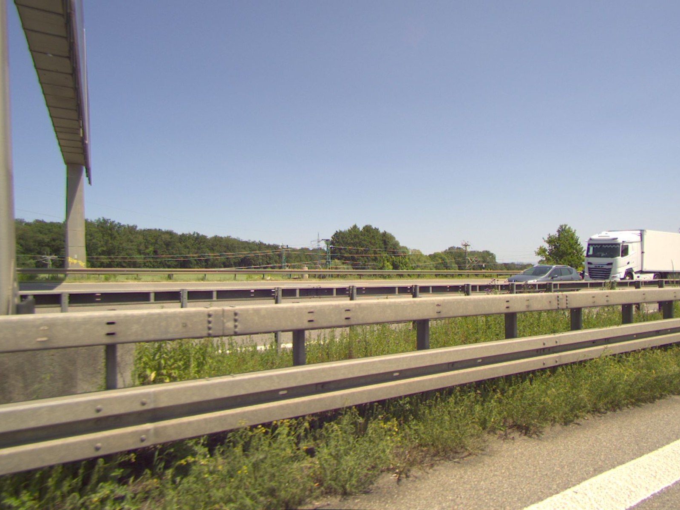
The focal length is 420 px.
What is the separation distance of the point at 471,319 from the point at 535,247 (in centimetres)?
5886

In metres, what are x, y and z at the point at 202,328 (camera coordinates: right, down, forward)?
(-0.90, 0.46, 2.70)

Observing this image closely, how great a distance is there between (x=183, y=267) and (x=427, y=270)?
20.5m

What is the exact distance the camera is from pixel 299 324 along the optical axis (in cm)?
308

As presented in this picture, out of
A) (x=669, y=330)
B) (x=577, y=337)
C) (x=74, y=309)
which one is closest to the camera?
(x=74, y=309)

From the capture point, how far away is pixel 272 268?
28.6 metres

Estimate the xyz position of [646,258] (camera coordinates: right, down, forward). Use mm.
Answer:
(22960, 238, 32211)

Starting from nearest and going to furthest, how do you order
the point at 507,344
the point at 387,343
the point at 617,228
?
the point at 507,344 < the point at 387,343 < the point at 617,228

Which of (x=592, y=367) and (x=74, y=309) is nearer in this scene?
(x=74, y=309)

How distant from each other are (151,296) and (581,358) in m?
5.46

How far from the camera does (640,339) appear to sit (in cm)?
565

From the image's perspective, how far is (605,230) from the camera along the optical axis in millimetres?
31064

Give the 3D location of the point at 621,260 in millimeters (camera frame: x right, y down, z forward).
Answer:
(20219, 401, 30778)

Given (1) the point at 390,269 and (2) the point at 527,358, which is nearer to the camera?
(2) the point at 527,358

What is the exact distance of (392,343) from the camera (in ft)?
17.5

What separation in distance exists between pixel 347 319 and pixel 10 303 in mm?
2608

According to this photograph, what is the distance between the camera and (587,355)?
486cm

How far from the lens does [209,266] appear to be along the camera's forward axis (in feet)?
86.5

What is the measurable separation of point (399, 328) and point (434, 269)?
31.3m

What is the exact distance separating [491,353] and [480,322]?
1.92 meters

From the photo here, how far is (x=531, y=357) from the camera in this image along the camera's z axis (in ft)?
13.9

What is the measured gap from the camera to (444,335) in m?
5.58
